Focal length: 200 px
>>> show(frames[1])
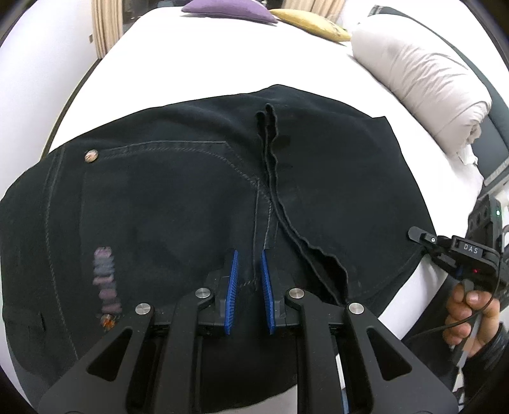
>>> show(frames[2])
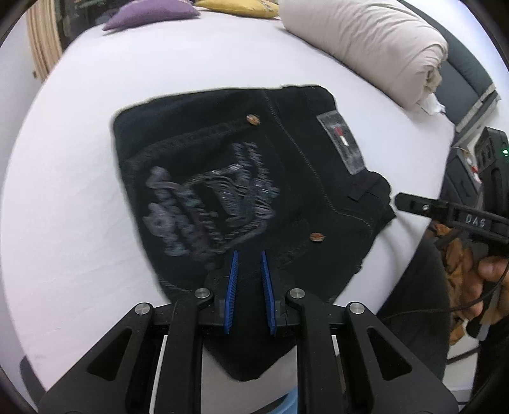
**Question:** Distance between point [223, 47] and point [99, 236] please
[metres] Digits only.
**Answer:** 0.511

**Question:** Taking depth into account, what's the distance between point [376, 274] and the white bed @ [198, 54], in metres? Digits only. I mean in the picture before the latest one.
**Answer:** 0.458

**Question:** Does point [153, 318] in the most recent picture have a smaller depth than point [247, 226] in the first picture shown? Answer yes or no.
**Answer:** Yes

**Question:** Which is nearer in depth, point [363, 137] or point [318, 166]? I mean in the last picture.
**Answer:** point [318, 166]

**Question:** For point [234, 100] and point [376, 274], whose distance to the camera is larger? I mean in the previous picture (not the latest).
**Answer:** point [234, 100]

